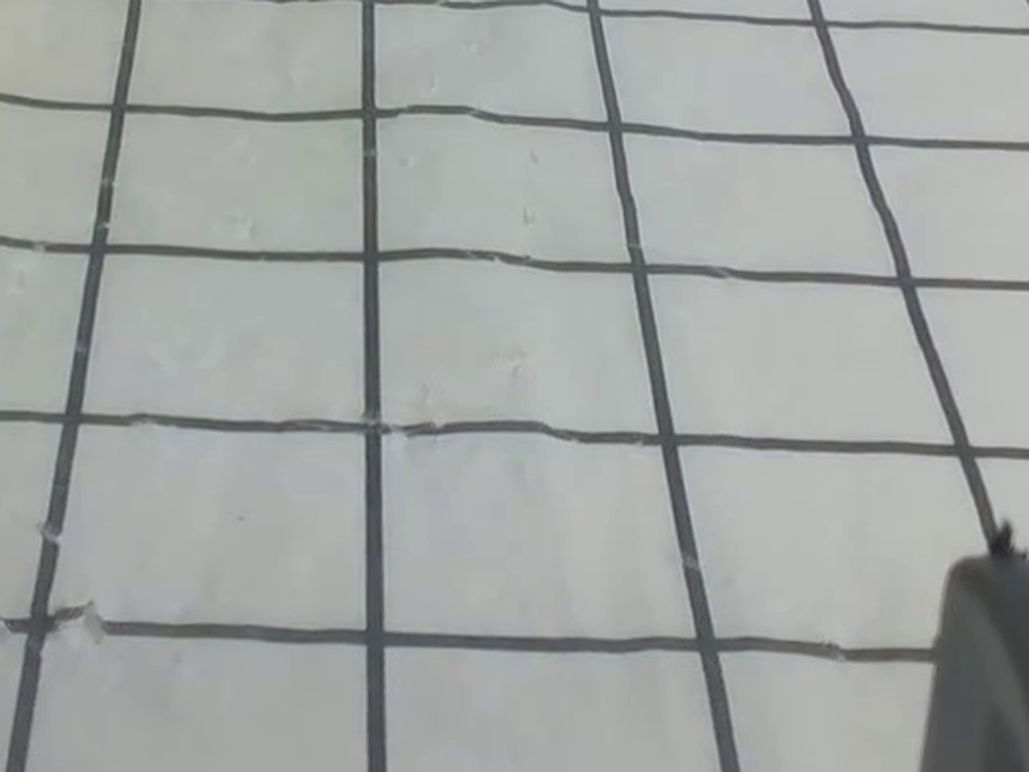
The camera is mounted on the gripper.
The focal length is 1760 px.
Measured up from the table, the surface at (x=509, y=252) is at 0.0 cm.
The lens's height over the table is 21.2 cm.
